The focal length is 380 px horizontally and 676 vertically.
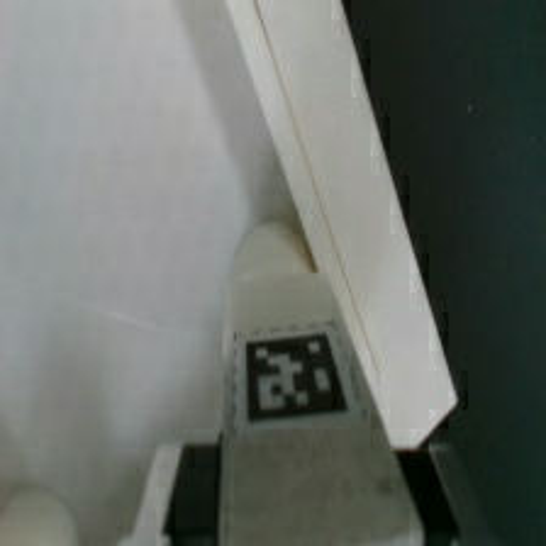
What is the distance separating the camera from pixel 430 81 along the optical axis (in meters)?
0.14

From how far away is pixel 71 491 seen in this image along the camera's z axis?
16.0 cm

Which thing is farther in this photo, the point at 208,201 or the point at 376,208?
the point at 208,201

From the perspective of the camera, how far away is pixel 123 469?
0.523 feet

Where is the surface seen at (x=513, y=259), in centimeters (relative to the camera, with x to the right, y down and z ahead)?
(9.6, -0.2, 15.7)

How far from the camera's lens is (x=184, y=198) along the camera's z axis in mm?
142

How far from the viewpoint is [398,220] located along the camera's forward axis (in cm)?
12.2

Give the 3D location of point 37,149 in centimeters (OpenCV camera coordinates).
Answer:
(-8.5, -2.4, 13.6)

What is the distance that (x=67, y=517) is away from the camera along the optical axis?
15.9 centimetres

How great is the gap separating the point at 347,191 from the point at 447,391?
5.4 centimetres

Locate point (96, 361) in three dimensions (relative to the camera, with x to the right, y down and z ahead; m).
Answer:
(-0.071, 0.021, 0.151)

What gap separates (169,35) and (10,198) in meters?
0.07

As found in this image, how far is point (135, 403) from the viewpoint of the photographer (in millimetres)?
155

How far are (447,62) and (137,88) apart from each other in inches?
4.40

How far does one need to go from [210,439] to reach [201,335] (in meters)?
0.03

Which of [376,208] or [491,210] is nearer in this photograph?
[376,208]

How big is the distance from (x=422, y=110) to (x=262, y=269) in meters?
0.07

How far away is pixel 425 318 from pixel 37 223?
13.8cm

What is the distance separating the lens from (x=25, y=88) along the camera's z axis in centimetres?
13.3

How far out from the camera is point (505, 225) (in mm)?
155
